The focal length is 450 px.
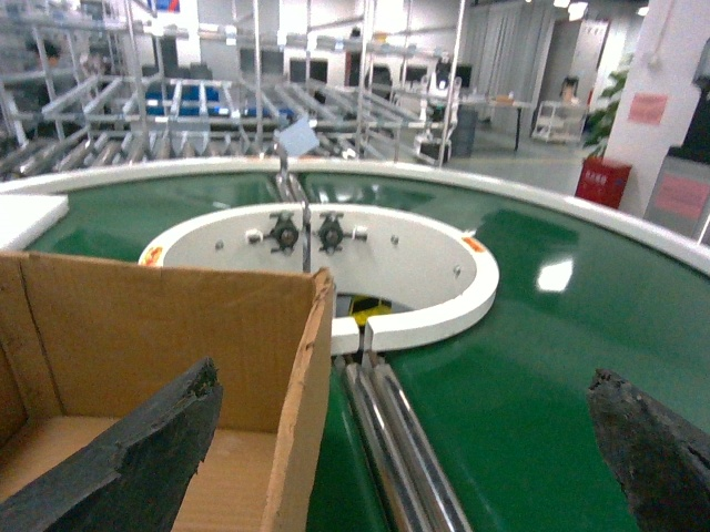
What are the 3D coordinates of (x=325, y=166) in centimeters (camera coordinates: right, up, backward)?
(-12.2, 36.2, -150.5)

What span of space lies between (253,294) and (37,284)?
194 mm

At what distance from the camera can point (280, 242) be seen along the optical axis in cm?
104.3

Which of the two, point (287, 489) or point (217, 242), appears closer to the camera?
point (287, 489)

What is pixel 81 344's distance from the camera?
1.379ft

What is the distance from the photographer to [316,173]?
1.473 m

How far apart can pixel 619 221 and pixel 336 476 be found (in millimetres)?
1052

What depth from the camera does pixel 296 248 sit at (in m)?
1.071

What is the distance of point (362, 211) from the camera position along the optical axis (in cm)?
106.8

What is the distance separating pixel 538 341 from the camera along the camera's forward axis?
68.8 centimetres

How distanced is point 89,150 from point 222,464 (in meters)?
1.749

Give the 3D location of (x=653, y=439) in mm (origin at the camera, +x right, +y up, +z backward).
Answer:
(54, -30, -81)

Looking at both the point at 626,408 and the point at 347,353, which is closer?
the point at 626,408

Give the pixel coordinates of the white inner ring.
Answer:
(444, 277)

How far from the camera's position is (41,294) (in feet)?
1.305

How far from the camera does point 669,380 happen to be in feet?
2.071

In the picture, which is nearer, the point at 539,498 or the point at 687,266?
the point at 539,498
